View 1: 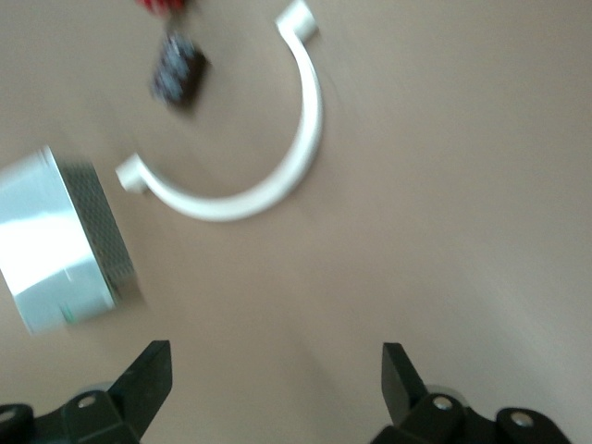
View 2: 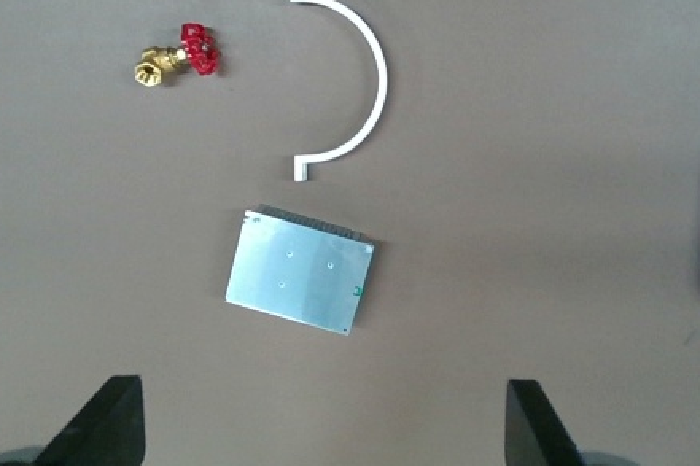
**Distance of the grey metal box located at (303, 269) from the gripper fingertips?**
about 44.8 cm

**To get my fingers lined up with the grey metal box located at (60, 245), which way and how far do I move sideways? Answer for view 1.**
left 18.8 cm

